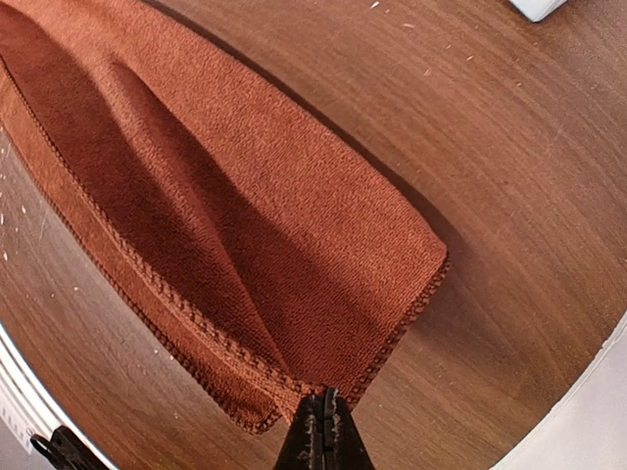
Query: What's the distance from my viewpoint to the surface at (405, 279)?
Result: roughly 15.7 cm
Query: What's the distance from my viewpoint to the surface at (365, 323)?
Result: roughly 15.7 cm
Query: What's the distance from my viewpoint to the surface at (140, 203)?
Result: roughly 16.5 cm
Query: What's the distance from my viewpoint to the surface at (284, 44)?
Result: roughly 16.7 cm
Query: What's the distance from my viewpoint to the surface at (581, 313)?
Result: roughly 15.2 cm
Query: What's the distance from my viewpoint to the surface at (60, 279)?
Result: roughly 19.1 cm
